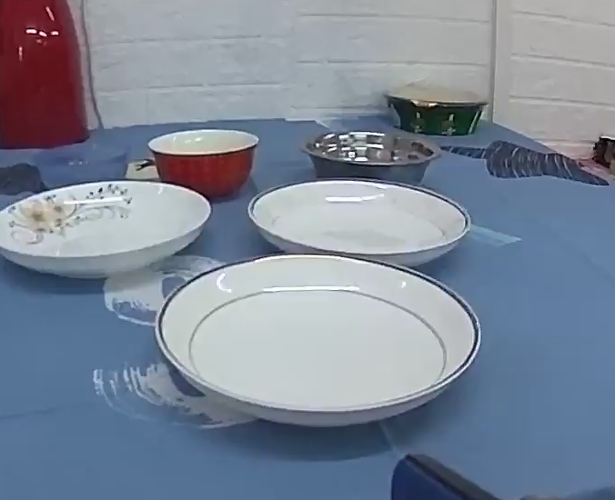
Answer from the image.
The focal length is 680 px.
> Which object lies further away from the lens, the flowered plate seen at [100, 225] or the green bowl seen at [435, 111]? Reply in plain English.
Ranking the flowered plate seen at [100, 225] and the green bowl seen at [435, 111] by depth, the farther comes out as the green bowl.
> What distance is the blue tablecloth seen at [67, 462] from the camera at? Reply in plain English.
The blue tablecloth seen at [67, 462] has a depth from the camera of 29.6 centimetres.
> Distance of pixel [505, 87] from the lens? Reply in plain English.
The estimated depth of pixel [505, 87] from the camera is 116.8 centimetres.
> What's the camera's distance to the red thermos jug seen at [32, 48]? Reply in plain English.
The camera is separated from the red thermos jug seen at [32, 48] by 87.7 centimetres.
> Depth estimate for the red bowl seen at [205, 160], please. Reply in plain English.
The red bowl seen at [205, 160] sits 63.1 centimetres from the camera.
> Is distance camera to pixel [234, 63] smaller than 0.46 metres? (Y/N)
N
